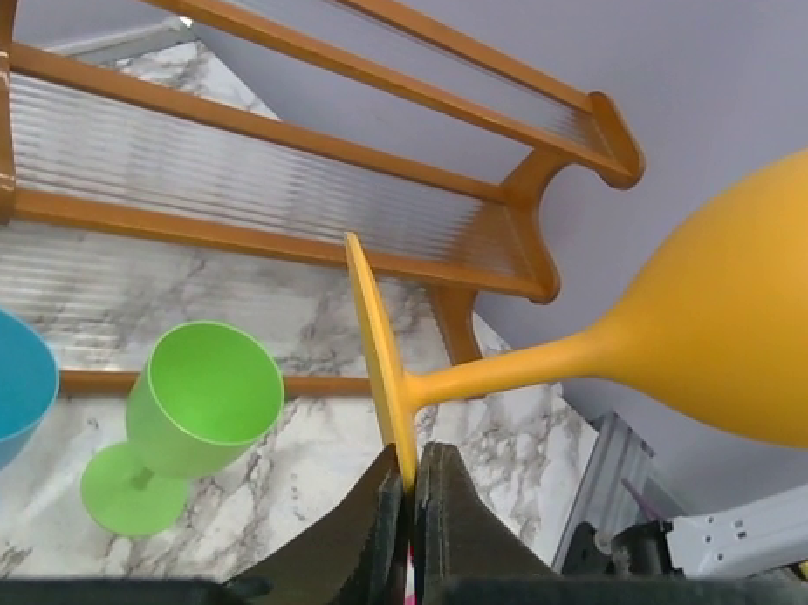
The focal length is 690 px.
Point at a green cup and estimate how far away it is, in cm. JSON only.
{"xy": [206, 398], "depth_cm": 46.4}
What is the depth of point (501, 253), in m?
0.726
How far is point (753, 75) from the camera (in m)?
0.660
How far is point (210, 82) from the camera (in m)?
0.788
